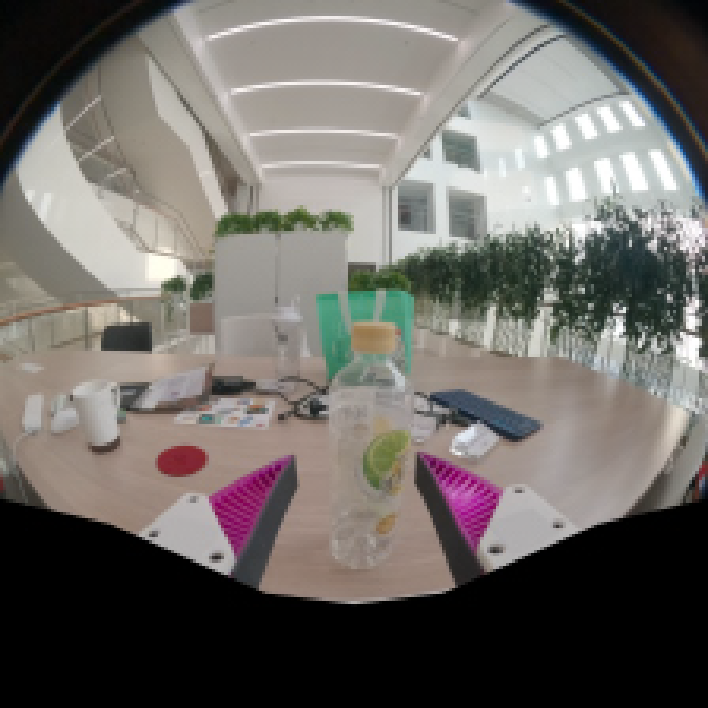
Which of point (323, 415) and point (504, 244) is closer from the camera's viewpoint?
point (323, 415)

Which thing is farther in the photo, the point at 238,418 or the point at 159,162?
the point at 159,162

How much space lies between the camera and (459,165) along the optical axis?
19.605 ft

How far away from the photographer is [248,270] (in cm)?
289.5

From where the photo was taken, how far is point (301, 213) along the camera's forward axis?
2.982 m

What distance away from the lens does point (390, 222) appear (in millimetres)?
7877

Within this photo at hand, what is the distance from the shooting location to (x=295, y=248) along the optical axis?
291.7cm

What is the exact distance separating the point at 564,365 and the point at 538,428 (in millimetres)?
835

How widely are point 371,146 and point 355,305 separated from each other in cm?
832.5

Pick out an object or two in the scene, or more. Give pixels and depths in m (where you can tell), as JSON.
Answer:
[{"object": "translucent green cup", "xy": [365, 320]}, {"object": "clear plastic water bottle", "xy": [371, 444]}, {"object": "white mug", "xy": [99, 415]}, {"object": "wooden table", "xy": [586, 444]}, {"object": "pink disc", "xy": [181, 463], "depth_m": 0.334}]

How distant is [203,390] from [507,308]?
316.5cm

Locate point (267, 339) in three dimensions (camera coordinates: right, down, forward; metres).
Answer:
(-0.374, -0.055, 1.153)

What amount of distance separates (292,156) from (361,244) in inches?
147.43

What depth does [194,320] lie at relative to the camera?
3039 mm

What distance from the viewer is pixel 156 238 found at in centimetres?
409.9

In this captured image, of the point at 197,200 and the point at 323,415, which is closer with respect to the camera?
the point at 323,415

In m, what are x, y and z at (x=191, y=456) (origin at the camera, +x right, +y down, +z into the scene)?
(-0.255, 0.163, 0.356)

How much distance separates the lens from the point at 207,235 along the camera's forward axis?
245.01 inches
